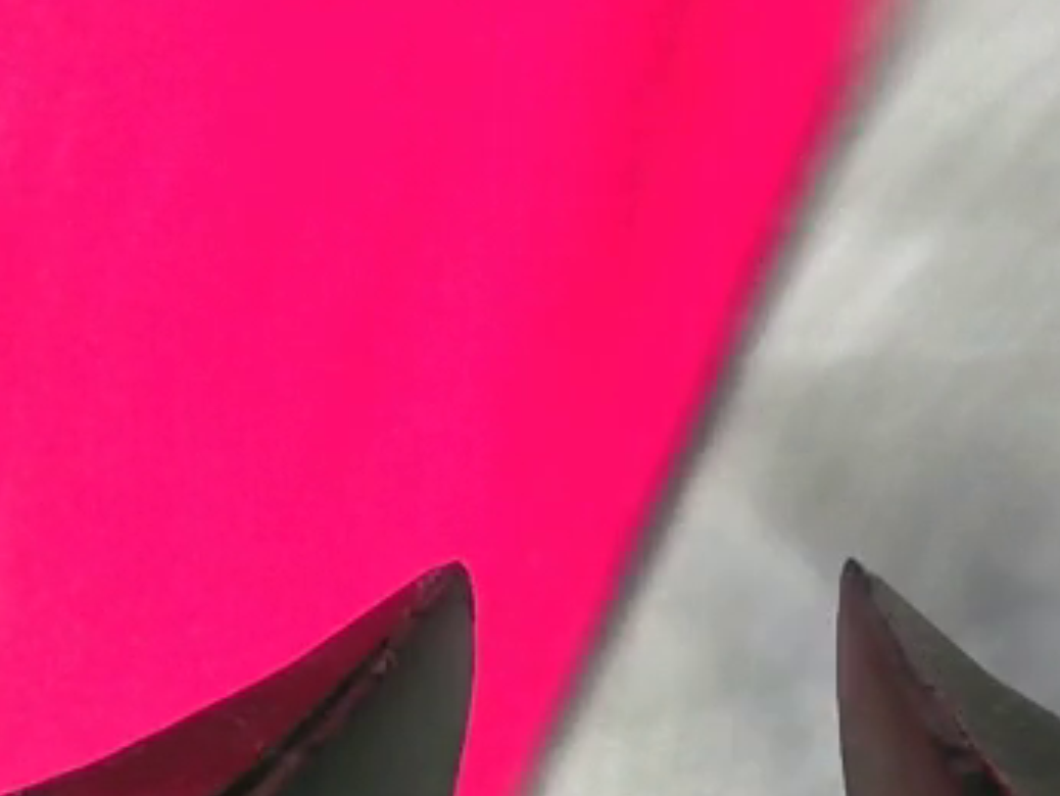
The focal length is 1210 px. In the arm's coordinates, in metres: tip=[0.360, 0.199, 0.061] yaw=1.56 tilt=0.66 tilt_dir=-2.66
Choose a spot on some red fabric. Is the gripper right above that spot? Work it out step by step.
Red fabric: pixel (304, 117)
Going straight down, the gripper lands at: (750, 493)
Error right in the picture ≈ -0.071 m
Error up in the picture ≈ 0.055 m
Picture right, in the arm's axes = (cos(yaw), sin(yaw)) = (cos(1.56), sin(1.56)) = (0.011, 1.000)
Picture up, in the arm's axes = (-sin(yaw), cos(yaw)) = (-1.000, 0.011)
Move = error right × picture right + error up × picture up = -0.071 × (0.011, 1.000) + 0.055 × (-1.000, 0.011) = (-0.056, -0.070) m
Goal = tip + move = (0.360, 0.199) + (-0.056, -0.070) = (0.304, 0.129) m
Length of the move = √((-0.056)² + (-0.070)²) = 0.090 m
Lined up (within 0.02 m)? 0.090 ≥ 0.02, so no
